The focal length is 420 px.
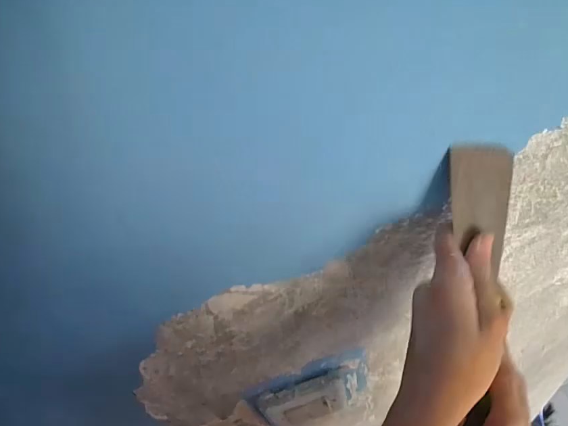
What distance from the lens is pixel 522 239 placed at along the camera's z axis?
0.301 m

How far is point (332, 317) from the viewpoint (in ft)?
0.964

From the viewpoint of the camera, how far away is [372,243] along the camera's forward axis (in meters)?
0.260

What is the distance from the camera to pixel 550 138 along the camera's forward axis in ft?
0.775

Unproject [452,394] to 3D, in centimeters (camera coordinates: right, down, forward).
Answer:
(8.9, 10.0, 19.9)

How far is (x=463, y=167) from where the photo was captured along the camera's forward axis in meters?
0.225

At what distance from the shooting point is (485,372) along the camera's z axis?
200 mm

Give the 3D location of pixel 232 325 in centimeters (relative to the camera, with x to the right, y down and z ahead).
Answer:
(-3.6, 7.3, 27.1)

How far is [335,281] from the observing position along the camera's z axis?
27.1 centimetres

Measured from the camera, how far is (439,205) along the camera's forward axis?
0.250m

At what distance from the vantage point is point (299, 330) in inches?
11.70
